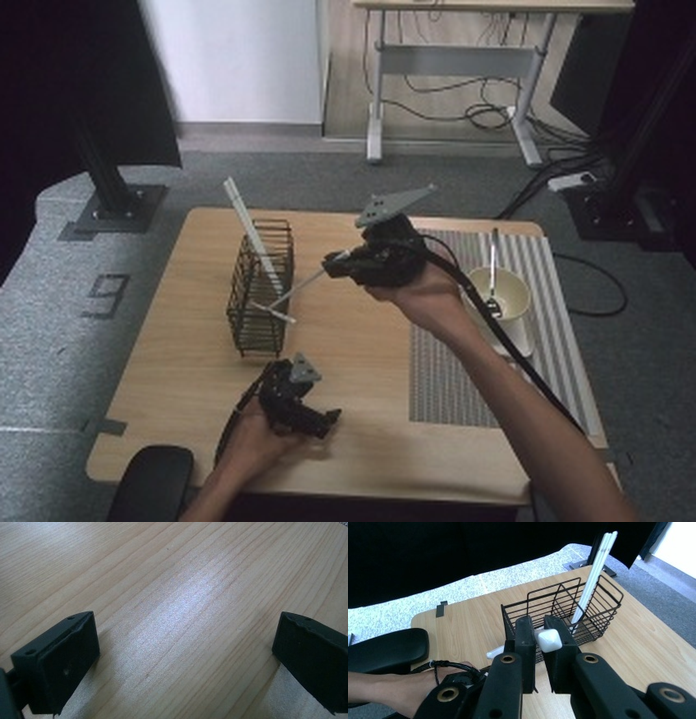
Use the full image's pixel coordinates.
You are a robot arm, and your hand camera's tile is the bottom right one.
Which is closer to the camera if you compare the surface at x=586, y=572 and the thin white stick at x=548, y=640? The thin white stick at x=548, y=640.
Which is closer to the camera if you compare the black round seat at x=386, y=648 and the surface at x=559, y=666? The surface at x=559, y=666.
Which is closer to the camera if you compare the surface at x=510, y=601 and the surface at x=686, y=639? The surface at x=510, y=601.
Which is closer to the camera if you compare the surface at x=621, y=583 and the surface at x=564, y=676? The surface at x=564, y=676.
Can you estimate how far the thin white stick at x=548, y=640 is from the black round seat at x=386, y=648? Approximately 435 mm.
